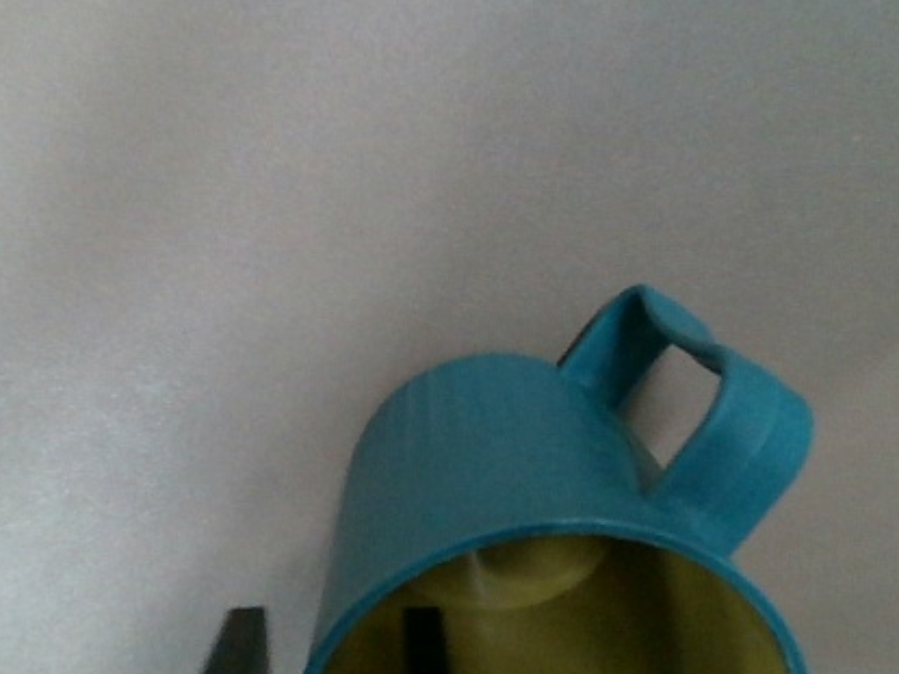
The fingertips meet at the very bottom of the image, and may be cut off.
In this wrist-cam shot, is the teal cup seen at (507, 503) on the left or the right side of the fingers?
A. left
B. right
B. right
